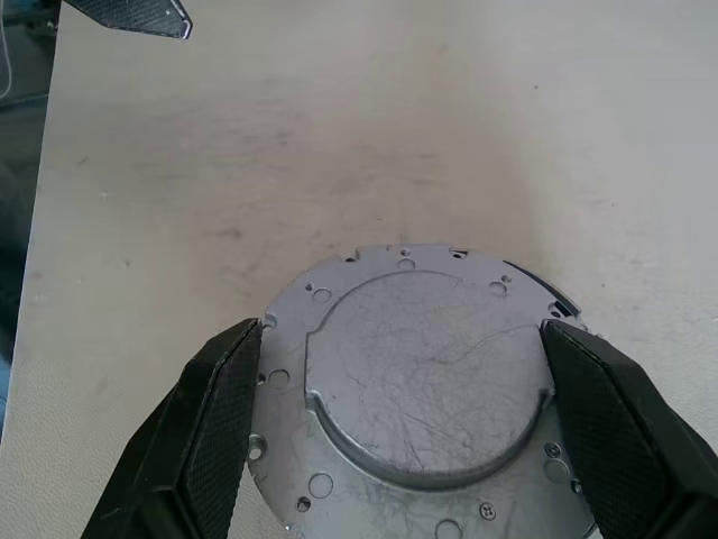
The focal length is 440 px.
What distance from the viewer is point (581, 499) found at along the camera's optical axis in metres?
0.081

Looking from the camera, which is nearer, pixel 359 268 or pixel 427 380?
pixel 427 380

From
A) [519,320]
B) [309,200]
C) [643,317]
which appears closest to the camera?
[519,320]

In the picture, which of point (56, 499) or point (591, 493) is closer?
point (591, 493)

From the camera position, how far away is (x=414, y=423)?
0.087 meters

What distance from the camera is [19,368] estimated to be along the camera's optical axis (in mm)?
153

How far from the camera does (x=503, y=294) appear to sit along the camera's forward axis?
4.41 inches

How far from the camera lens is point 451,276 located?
0.112m

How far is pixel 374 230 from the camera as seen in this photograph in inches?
7.55

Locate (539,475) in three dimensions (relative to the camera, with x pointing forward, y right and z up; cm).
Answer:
(8.4, 3.5, -4.0)

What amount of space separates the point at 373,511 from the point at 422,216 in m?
0.137

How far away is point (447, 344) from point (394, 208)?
111mm

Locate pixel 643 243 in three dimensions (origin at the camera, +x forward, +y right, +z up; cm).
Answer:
(18.0, 11.7, 0.9)

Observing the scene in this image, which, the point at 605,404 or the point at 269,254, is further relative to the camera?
the point at 269,254

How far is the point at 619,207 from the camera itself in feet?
0.637

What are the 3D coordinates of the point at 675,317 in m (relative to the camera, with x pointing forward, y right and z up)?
(0.156, 0.113, -0.018)

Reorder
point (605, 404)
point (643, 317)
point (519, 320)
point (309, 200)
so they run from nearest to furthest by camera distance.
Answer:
1. point (605, 404)
2. point (519, 320)
3. point (643, 317)
4. point (309, 200)

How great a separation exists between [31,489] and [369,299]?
11.3cm

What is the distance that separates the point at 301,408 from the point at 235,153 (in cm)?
17.2

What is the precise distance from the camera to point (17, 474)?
0.129m

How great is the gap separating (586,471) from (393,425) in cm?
3.6

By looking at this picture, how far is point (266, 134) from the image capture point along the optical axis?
242mm

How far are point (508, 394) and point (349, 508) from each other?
0.039 metres
